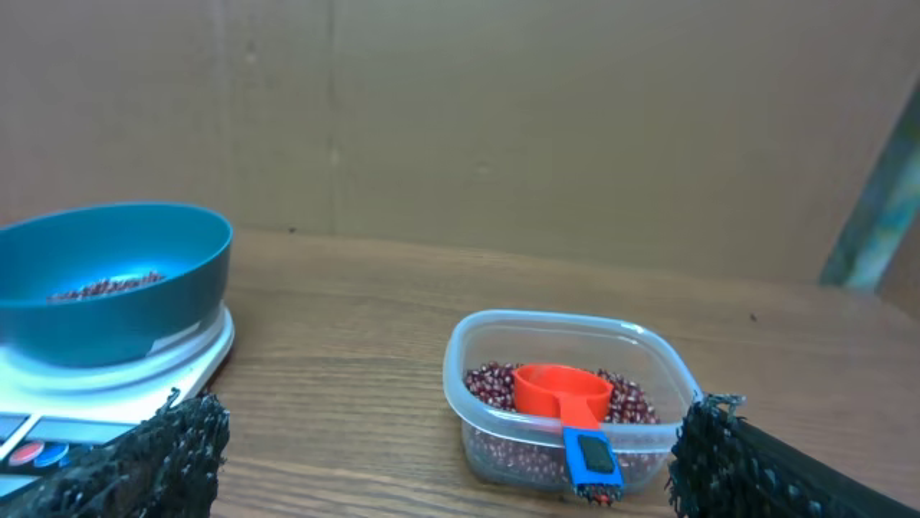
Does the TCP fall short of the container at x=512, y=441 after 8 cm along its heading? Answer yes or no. Yes.
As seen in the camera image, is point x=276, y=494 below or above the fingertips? Below.
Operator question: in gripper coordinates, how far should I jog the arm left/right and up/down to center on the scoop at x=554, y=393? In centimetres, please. Right by 5.8 cm; down by 12.1 cm.
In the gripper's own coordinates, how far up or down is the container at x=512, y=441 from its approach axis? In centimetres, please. Down by 13.2 cm.
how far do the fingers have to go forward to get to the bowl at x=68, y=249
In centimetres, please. 27.3 cm.
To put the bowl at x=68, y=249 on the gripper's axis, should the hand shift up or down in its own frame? Down.
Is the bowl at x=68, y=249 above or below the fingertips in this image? Above.
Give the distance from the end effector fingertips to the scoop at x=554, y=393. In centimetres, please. 20.2 cm.
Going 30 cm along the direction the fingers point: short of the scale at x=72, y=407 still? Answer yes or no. No.
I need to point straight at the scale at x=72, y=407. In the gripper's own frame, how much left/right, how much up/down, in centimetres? Left by 24.9 cm; down by 14.1 cm.
